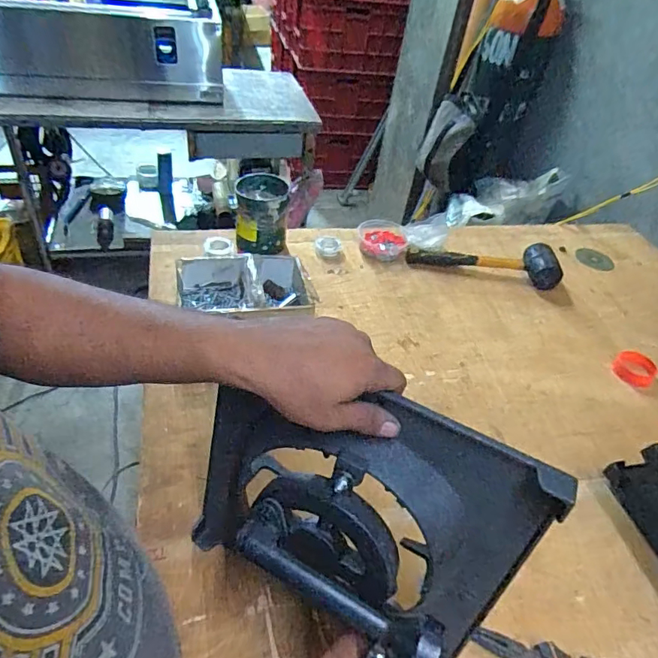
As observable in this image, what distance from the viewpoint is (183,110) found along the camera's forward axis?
163.0 centimetres

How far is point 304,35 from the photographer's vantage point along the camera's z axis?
234.4cm

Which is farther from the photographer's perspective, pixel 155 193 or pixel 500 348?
pixel 155 193

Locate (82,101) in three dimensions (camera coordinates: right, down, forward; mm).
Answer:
(-787, -724, 1541)

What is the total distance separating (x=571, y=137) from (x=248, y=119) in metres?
1.02

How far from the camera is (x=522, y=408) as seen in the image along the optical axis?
798 mm

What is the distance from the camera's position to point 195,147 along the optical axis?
66.33 inches

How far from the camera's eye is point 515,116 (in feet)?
4.98

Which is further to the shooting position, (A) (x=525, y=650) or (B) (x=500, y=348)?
(B) (x=500, y=348)

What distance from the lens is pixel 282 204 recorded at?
926 millimetres

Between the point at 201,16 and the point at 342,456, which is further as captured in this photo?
the point at 201,16

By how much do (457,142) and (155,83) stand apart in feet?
3.25

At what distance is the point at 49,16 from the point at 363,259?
127.8cm

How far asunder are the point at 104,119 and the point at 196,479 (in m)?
1.35

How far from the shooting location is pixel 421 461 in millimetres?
393

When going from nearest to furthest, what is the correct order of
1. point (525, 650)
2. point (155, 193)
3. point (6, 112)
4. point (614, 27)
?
point (525, 650), point (614, 27), point (6, 112), point (155, 193)

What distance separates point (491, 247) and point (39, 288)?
100.7 cm

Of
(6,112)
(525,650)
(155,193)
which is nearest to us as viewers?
(525,650)

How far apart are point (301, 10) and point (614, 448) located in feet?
7.71

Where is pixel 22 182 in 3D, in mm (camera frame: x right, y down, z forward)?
(-1217, -581, 1925)

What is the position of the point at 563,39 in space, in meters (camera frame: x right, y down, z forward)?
(0.685, -0.847, 1.445)

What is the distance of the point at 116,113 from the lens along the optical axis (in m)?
1.58

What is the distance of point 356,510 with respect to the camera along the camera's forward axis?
0.40 meters
